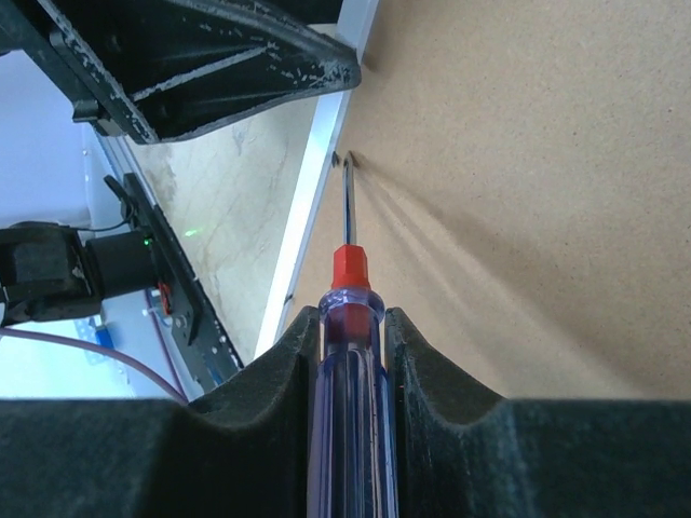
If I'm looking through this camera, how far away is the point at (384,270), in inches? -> The point at (384,270) sits about 8.1 inches away.
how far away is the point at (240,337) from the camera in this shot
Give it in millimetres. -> The point at (240,337) sits about 396 millimetres away.
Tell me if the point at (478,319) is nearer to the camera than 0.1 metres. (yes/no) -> no
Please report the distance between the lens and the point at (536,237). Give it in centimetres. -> 14.3 centimetres from the camera.
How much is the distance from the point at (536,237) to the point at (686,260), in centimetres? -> Roughly 4.1 centimetres in a straight line.
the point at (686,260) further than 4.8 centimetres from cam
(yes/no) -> yes
